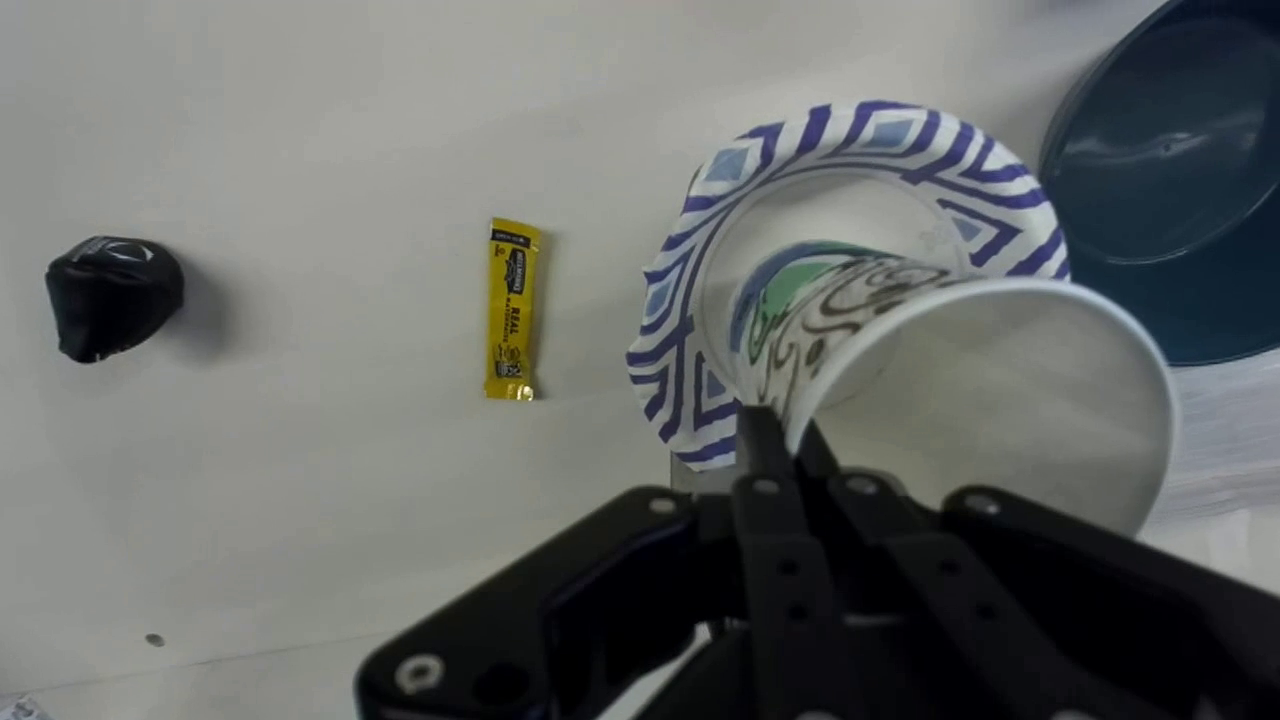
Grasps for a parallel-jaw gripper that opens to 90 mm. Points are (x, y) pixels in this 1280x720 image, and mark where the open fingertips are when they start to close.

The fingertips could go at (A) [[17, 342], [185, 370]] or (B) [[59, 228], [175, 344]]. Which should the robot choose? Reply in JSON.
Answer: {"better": "B", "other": "slips"}

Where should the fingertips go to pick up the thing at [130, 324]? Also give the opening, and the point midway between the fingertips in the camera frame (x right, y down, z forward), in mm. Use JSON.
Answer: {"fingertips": [[61, 227], [176, 344]], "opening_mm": 76, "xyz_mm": [-274, -40, 384]}

